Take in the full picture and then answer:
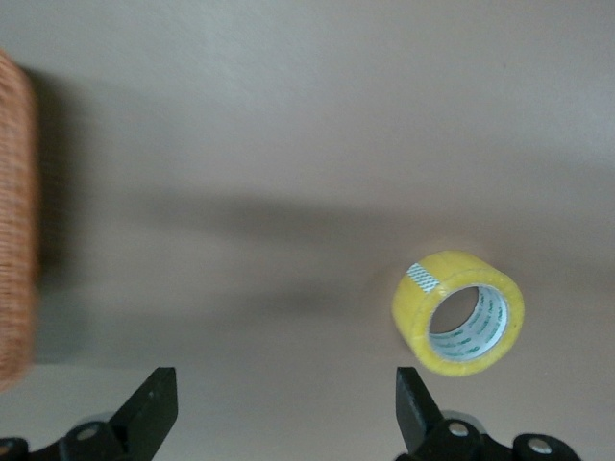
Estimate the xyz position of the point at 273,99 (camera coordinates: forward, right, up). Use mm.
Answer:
(295, -29, 108)

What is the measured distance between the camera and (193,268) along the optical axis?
12.76 inches

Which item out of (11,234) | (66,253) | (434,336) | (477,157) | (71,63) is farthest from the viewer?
(434,336)

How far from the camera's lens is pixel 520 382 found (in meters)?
0.419

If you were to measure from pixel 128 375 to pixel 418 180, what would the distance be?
320 millimetres

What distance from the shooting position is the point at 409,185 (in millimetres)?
333

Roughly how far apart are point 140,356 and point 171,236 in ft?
0.393

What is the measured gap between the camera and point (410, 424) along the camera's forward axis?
0.127 meters

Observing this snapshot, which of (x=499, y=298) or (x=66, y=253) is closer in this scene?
(x=66, y=253)

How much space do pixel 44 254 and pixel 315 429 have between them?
0.307 m

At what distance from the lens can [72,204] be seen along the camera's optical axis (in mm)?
291

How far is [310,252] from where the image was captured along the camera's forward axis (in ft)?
1.104

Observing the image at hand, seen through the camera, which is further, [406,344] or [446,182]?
[406,344]

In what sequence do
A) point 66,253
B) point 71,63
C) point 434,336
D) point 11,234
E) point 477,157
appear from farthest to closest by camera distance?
1. point 434,336
2. point 477,157
3. point 66,253
4. point 71,63
5. point 11,234

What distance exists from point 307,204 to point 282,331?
126 millimetres

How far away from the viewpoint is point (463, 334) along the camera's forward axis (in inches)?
14.86

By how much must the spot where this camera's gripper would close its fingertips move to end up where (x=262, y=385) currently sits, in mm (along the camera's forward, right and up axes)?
(204, -37, -88)

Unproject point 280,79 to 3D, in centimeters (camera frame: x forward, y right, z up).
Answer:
(29.2, -2.4, 12.2)

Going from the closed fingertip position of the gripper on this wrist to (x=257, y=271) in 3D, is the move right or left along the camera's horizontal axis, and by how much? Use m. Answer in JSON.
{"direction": "left", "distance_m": 0.037}

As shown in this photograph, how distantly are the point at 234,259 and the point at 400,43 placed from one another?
0.741 feet

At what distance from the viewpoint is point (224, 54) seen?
281 millimetres

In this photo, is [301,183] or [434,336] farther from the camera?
[434,336]

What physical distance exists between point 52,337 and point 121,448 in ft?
0.914

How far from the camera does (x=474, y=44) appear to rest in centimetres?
30.6

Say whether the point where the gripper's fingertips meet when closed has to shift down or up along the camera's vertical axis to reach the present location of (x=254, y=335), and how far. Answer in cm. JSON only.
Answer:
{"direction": "down", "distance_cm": 3.3}

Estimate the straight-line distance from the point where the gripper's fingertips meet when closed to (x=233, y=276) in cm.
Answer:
17.9

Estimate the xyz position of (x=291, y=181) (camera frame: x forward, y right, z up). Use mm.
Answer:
(316, -16, 45)
